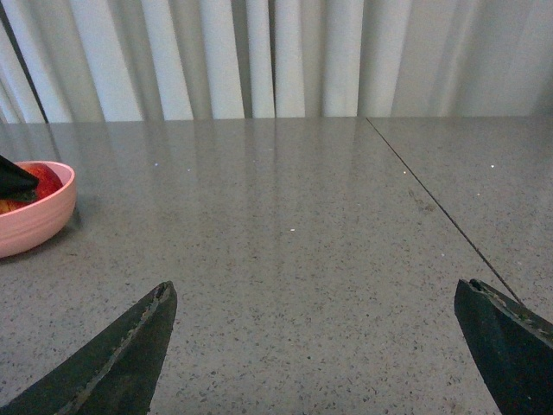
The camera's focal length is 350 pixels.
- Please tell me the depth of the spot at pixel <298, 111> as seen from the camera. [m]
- Seen from the camera, the spot at pixel <298, 111> lies at a depth of 0.705 meters.
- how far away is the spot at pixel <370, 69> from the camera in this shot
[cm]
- The spot at pixel <370, 69> appears at a camera distance of 67.7 centimeters.
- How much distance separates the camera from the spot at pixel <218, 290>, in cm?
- The depth of the spot at pixel <218, 290> is 27.4 centimeters.
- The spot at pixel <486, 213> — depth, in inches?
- From where the picture was taken, the spot at pixel <486, 213> is about 14.7 inches away.
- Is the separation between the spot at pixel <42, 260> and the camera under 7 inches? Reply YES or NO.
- NO
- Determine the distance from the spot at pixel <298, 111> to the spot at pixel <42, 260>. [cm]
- Straight-line distance, the spot at pixel <298, 111> to the spot at pixel <42, 260>: 53.4 centimeters.
